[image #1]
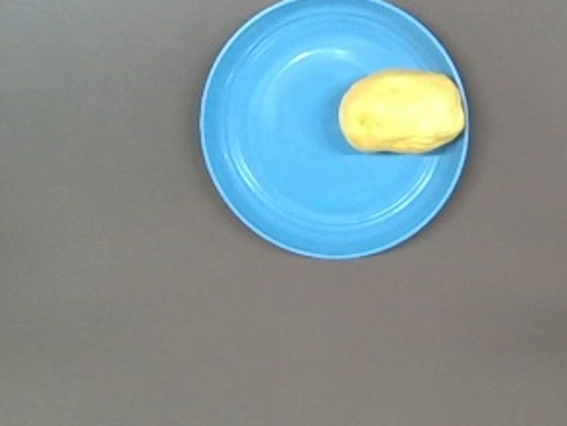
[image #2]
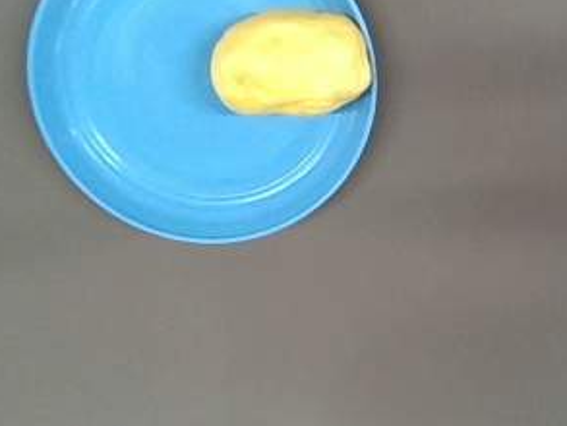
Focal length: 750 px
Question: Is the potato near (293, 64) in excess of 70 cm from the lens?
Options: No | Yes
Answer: No

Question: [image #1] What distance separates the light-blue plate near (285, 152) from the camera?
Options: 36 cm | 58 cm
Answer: 58 cm

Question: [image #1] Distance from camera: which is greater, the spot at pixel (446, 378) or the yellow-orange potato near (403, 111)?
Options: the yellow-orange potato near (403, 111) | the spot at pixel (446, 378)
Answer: the spot at pixel (446, 378)

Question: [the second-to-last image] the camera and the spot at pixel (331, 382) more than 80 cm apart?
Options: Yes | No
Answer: No

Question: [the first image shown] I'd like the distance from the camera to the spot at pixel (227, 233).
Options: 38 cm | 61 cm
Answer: 61 cm

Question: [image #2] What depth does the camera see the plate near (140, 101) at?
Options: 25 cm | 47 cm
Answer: 47 cm

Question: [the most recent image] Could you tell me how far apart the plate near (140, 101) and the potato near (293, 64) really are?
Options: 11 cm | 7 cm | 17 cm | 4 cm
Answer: 11 cm

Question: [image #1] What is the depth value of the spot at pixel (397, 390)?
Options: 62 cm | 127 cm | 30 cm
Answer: 62 cm

